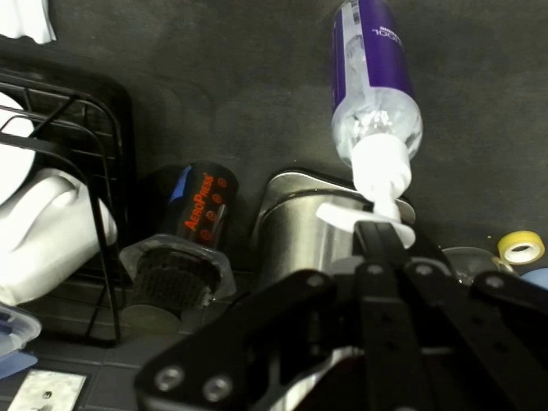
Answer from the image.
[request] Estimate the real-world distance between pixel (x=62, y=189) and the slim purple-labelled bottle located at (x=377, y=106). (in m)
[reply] approximately 0.272 m
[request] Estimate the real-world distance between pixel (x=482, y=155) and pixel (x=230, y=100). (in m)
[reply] approximately 0.242 m
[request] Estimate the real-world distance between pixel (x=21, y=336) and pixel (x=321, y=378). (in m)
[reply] approximately 0.405 m
